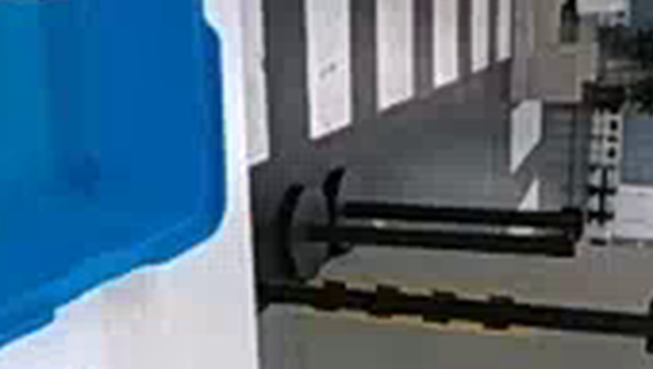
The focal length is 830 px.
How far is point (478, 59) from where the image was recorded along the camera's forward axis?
5.401 meters

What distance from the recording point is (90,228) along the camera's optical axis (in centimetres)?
44.3

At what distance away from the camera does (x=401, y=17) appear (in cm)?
370.8

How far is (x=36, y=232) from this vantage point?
42.8 centimetres

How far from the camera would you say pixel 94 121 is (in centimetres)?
50.0

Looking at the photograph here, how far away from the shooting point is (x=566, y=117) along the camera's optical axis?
9916 millimetres

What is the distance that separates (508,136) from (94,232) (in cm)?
650.2

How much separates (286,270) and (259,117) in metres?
0.535

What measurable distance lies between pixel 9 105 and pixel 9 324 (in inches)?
5.69

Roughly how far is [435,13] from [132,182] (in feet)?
12.872

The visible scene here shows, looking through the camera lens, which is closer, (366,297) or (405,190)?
(366,297)

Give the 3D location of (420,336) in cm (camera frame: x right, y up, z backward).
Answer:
(30.8, -49.4, -266.1)

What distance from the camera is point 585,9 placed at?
910.3 centimetres

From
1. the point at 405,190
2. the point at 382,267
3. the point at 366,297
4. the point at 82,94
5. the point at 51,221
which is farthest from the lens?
the point at 405,190

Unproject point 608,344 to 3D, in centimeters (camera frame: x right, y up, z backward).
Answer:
(85.6, -48.4, -243.3)

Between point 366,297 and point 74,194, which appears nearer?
point 74,194

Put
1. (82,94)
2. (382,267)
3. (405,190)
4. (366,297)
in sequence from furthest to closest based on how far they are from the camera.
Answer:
(405,190), (382,267), (366,297), (82,94)

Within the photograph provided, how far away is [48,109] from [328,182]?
2554 millimetres

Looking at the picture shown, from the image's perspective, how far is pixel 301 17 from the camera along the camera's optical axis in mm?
2708

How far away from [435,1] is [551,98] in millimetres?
3214

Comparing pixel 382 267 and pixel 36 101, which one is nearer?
pixel 36 101

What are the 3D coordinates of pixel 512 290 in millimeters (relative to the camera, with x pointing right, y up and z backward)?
(612, -347, -2669)

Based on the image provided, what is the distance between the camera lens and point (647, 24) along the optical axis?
10220 millimetres
